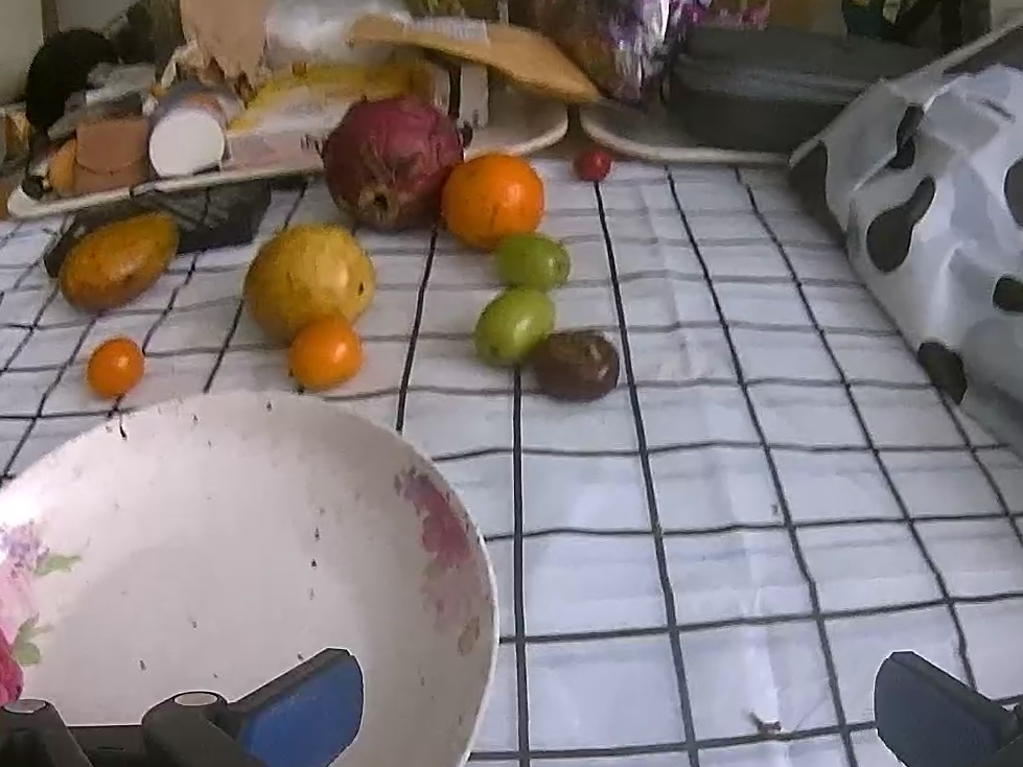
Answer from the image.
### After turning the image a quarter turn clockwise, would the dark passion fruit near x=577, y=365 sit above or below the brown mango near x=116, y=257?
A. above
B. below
B.

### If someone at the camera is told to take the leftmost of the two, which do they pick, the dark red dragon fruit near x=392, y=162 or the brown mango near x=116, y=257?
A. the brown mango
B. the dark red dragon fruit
A.

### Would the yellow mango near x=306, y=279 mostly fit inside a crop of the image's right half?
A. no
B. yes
A.

